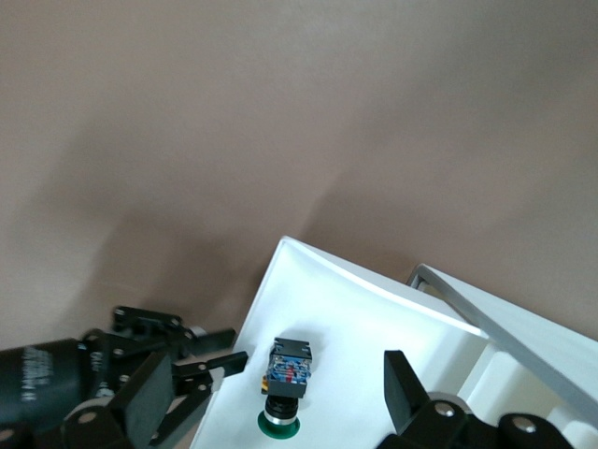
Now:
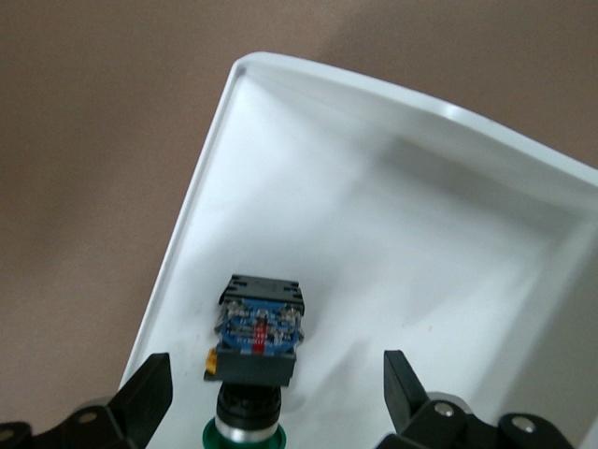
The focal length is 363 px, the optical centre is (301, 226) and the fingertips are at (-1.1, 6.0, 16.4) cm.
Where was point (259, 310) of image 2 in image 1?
[289, 361]
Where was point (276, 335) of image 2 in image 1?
[297, 373]
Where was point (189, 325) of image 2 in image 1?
[251, 363]
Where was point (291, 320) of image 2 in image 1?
[305, 366]
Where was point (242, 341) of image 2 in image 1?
[281, 376]
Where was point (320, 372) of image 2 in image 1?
[318, 392]
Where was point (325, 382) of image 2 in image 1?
[321, 397]
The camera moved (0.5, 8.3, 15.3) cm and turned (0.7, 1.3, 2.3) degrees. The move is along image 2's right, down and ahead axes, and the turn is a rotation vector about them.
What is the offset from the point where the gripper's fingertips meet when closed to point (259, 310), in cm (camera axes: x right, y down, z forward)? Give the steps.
Same point in image 1: (289, 361)
Lens distortion: small
Without the rotation = (289, 361) rotated by (-0.7, -1.3, -2.3) degrees = (286, 367)
Shift in y = 367 - 310 = 57 px
Pixels from centre = 367 - 226 = 141 px
Depth = (focal length * move down - pixels from centre * move ahead) / shift = (363 * 8.3 - 141 * 15.3) / 57 = (3012.9 - 2157.3) / 57 = 855.6 / 57 = 15.0 cm
Right of the camera = (x - centre x) * depth / focal length = (259 - 301) * 15.0 / 363 = -1.7 cm
Down from the camera = (y - centre y) * depth / focal length = (310 - 226) * 15.0 / 363 = 3.5 cm
Offset = (right, down, depth) - fingertips = (-1.7, 3.5, 15.0) - (-1.1, 6.0, 16.4) = (-0.6, -2.5, -1.4) cm
Would closing now pinch that exact spot? no
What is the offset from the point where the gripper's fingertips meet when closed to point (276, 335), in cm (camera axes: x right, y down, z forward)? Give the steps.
Same point in image 1: (297, 373)
Lens distortion: too large to triangulate
Depth by eye: about 14.5 cm
Right of the camera = (x - centre x) * depth / focal length = (276 - 301) * 14.5 / 363 = -1.0 cm
Down from the camera = (y - centre y) * depth / focal length = (335 - 226) * 14.5 / 363 = 4.4 cm
Offset = (right, down, depth) - fingertips = (-1.0, 4.4, 14.5) - (-1.1, 6.0, 16.4) = (0.1, -1.6, -1.9) cm
Would closing now pinch that exact spot? maybe
